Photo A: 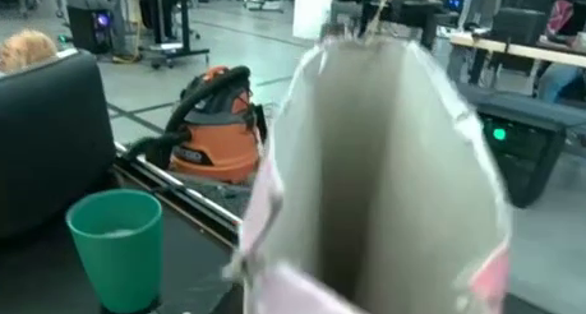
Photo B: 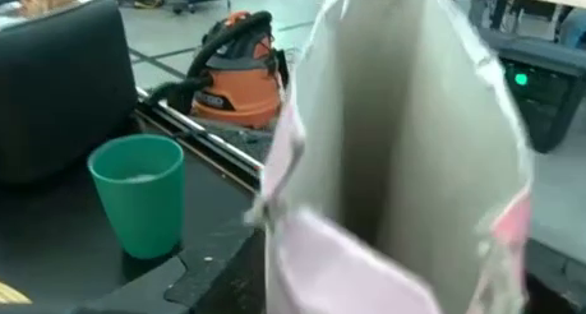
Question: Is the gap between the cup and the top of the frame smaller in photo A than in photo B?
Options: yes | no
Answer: no

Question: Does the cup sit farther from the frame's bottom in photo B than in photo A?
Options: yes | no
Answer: yes

